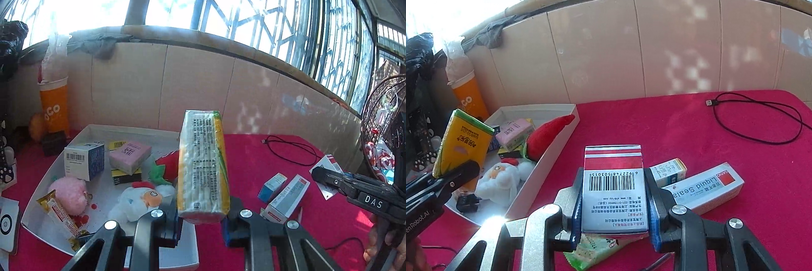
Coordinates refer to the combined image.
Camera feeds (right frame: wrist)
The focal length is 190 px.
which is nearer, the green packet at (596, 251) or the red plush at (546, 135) the green packet
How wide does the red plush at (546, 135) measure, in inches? ~1.3 inches
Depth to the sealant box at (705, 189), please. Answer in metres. ~0.201 metres
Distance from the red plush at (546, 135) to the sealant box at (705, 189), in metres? ~0.247 metres
